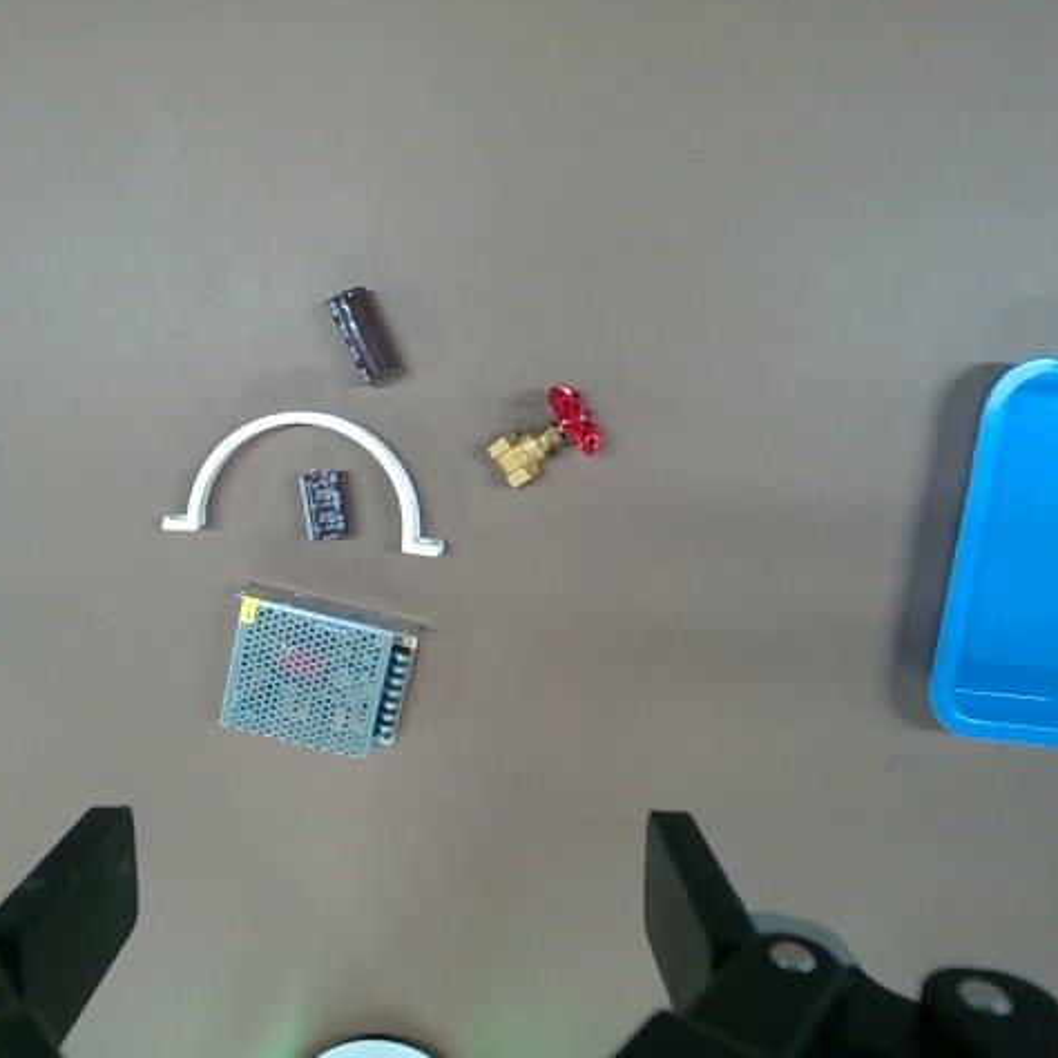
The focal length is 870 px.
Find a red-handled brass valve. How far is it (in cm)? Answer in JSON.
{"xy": [518, 454], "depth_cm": 59.0}
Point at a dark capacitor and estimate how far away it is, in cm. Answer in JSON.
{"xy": [351, 309], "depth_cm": 58.3}
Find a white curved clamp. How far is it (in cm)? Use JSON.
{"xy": [181, 523], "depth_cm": 61.0}
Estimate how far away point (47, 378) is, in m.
0.621
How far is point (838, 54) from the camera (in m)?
0.559
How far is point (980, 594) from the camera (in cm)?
61.1
